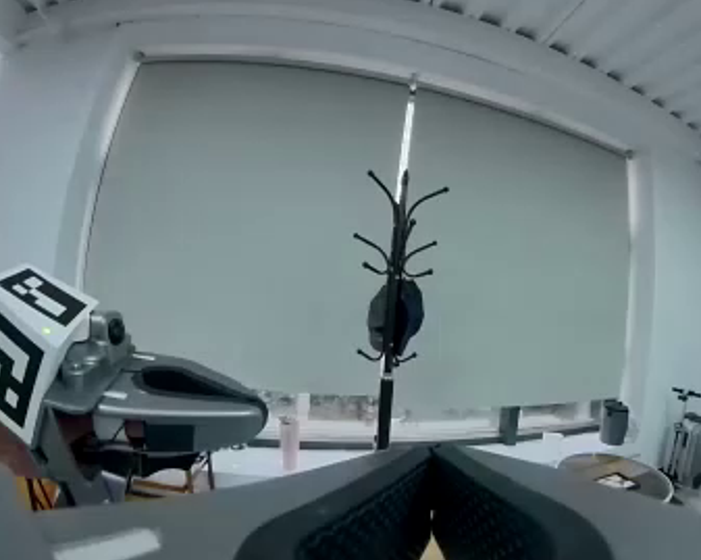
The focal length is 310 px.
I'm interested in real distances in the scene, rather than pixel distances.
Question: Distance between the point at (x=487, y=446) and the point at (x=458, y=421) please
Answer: 0.25 metres

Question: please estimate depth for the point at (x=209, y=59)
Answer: 1.71 metres

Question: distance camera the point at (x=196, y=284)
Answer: 1.65 metres

